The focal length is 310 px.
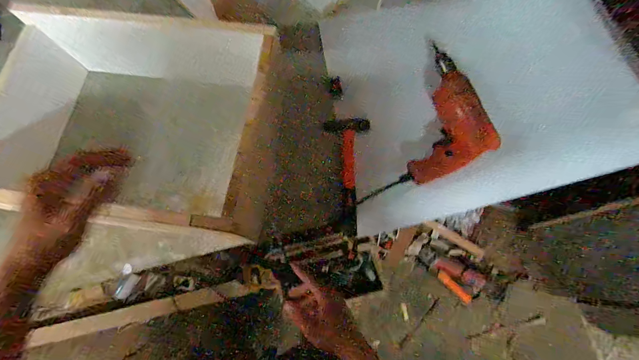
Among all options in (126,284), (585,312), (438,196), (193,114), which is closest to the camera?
(585,312)

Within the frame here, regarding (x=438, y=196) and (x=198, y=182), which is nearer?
(x=198, y=182)

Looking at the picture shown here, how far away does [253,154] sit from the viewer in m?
0.59

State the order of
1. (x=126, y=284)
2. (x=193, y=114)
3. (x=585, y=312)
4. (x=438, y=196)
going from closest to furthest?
(x=585, y=312)
(x=126, y=284)
(x=193, y=114)
(x=438, y=196)

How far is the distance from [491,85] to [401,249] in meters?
0.45

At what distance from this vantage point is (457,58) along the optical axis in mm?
709

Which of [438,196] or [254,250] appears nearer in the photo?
[254,250]

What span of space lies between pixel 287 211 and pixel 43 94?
48.5cm

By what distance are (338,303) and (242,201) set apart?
24.8 centimetres

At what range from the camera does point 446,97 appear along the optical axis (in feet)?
1.95

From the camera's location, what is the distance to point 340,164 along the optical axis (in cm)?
58.3

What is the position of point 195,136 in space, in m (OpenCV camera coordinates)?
(-0.237, -0.082, 0.595)

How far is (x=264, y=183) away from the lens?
1.927ft

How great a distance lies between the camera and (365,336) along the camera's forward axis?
1.444 feet

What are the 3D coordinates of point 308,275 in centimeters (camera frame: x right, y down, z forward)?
(-1.8, 16.2, 53.1)

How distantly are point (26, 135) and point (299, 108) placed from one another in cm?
47.8

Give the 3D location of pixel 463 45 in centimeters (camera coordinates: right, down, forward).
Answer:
(32.0, -29.8, 69.5)

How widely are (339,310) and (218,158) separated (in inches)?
13.65

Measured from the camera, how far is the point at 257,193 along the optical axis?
1.916 ft

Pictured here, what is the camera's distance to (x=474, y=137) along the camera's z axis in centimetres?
54.7

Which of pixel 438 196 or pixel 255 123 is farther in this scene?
pixel 438 196

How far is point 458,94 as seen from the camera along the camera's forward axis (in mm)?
573

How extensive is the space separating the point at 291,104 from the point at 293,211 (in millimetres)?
207
